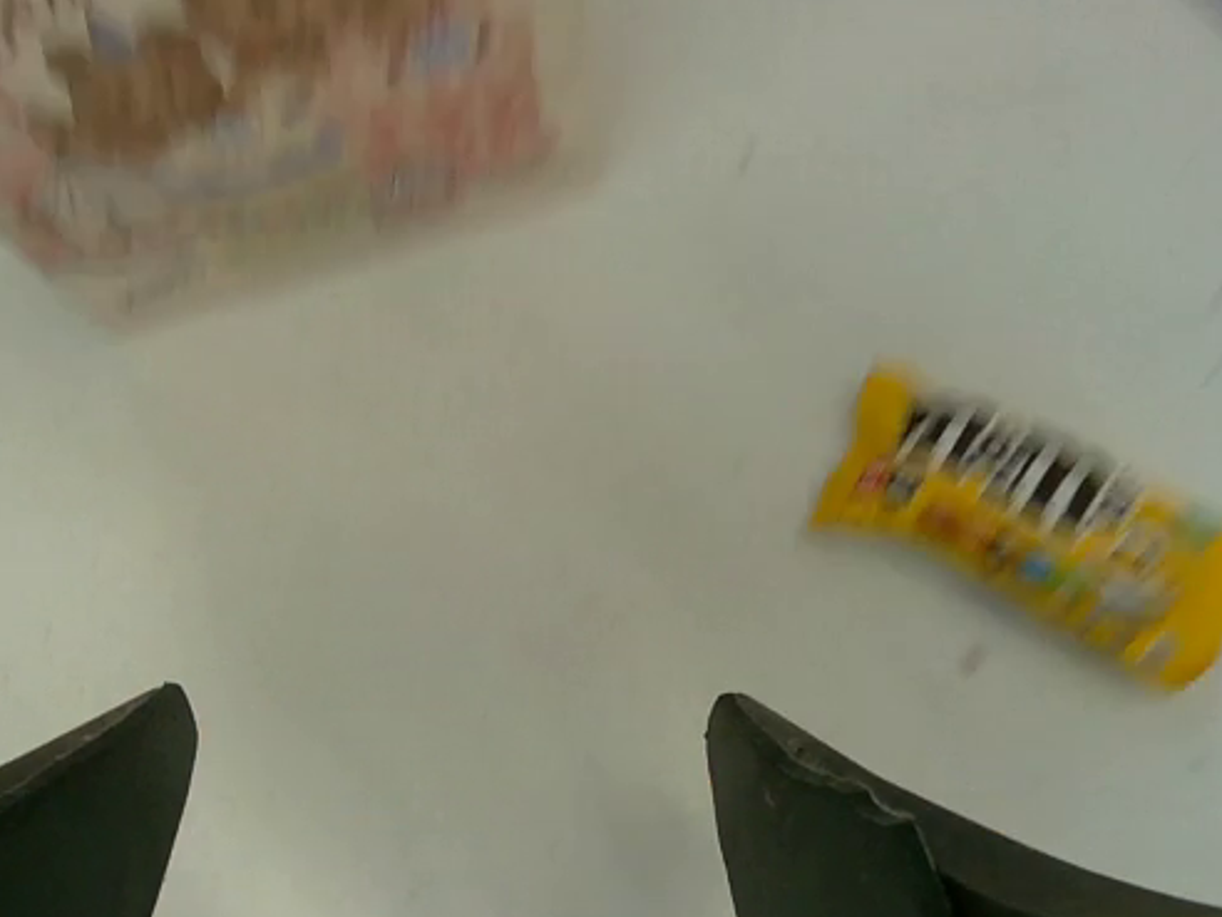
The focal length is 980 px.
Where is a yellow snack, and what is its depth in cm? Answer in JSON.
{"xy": [1143, 572], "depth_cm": 29.7}
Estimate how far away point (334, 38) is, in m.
0.279
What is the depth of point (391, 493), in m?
0.367
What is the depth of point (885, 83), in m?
0.373
